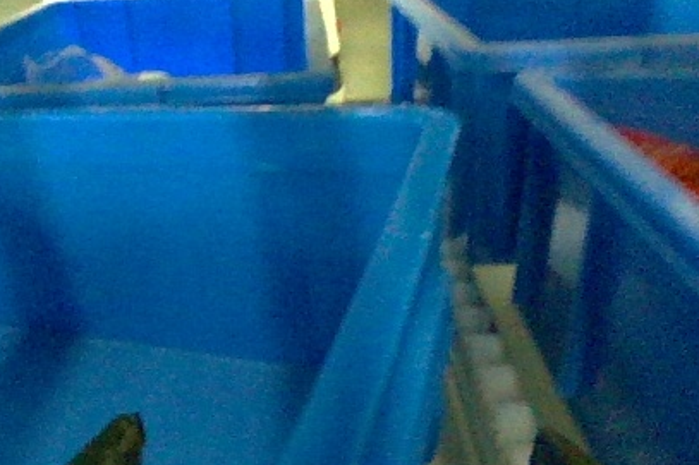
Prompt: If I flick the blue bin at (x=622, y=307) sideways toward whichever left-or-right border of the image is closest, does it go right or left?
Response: Right.

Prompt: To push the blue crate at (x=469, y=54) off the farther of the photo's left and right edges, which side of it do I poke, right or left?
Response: Right.

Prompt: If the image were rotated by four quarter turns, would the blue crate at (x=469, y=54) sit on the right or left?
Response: Right.

